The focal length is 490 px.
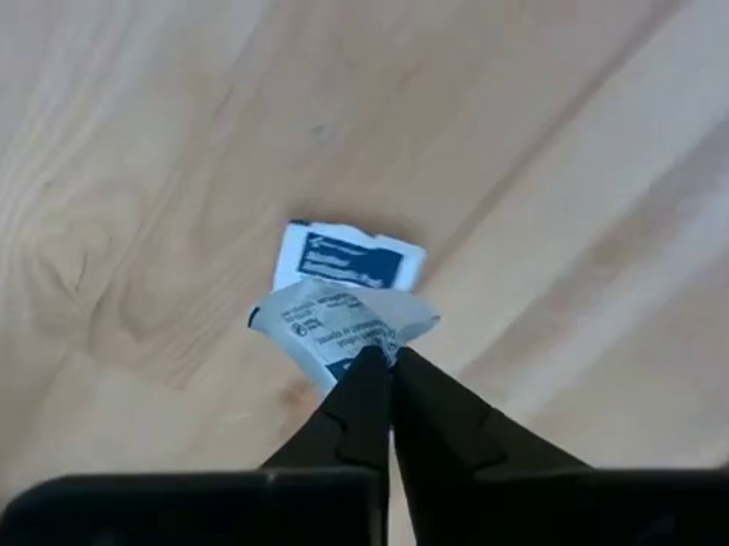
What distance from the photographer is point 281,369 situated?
20.4 centimetres

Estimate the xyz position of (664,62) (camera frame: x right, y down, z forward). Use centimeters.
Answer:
(9.3, -6.5, 15.7)

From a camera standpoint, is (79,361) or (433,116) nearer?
(433,116)

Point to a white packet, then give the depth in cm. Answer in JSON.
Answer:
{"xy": [342, 323], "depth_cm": 11.6}

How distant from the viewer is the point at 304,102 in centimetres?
15.2

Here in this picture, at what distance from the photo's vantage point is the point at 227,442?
0.224 m

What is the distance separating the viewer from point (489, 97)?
157 millimetres

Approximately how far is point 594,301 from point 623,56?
91 millimetres

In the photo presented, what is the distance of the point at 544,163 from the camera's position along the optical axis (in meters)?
0.170

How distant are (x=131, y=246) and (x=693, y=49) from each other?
0.634 feet

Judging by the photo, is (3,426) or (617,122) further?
(3,426)

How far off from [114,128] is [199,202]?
0.112 ft

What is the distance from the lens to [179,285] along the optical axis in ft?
0.590

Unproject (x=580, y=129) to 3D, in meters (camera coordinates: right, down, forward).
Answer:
(0.071, -0.047, 0.165)

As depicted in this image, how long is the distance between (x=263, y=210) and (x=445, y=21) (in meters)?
0.081

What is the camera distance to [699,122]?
16.8 cm

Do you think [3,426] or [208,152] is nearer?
[208,152]

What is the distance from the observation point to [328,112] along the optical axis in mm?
154
